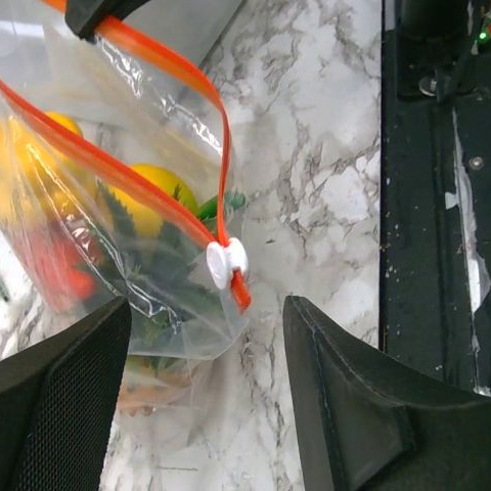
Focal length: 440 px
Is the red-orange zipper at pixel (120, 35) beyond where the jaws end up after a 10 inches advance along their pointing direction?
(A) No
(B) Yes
(A)
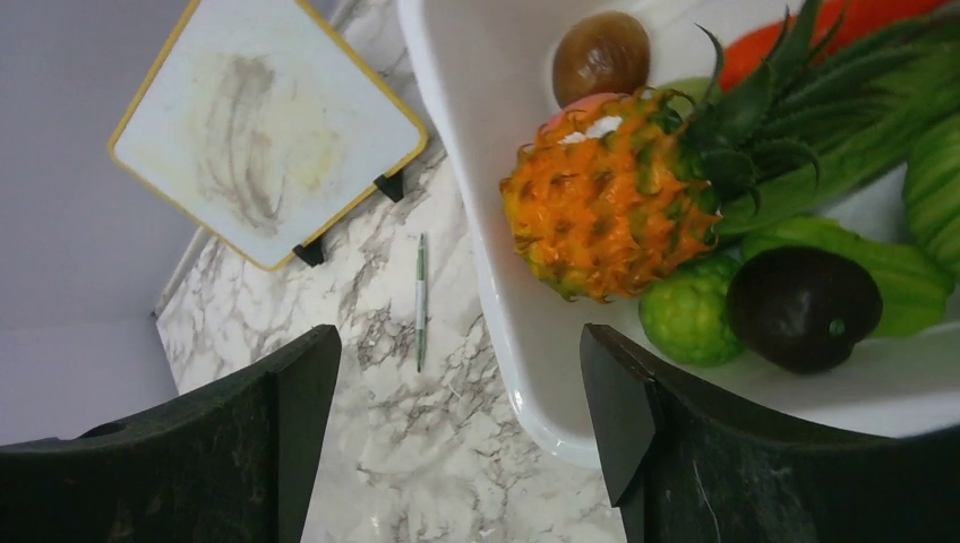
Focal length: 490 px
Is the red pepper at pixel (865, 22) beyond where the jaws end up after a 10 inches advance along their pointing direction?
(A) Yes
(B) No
(B)
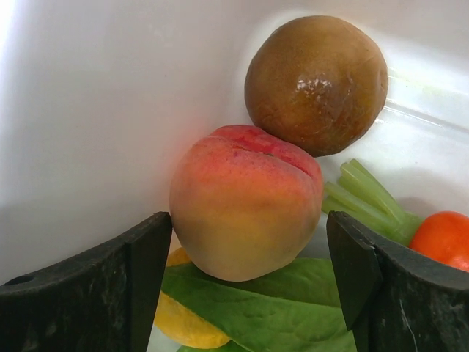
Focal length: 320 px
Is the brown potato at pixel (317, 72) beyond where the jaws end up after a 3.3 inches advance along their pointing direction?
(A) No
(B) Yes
(A)
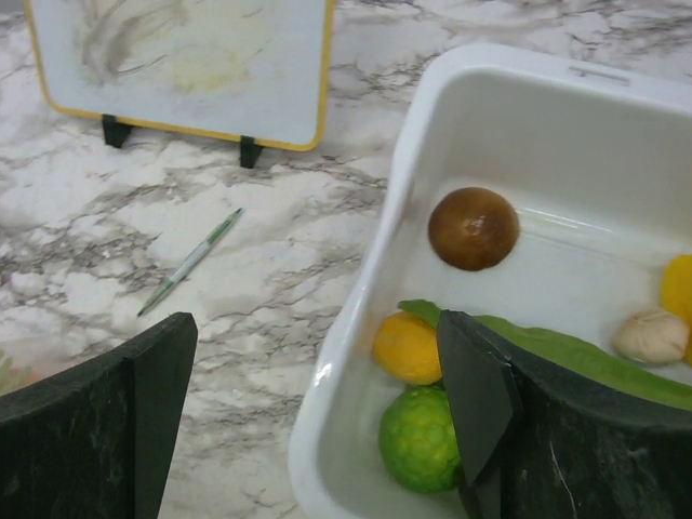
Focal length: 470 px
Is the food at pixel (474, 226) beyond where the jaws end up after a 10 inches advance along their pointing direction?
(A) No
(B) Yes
(A)
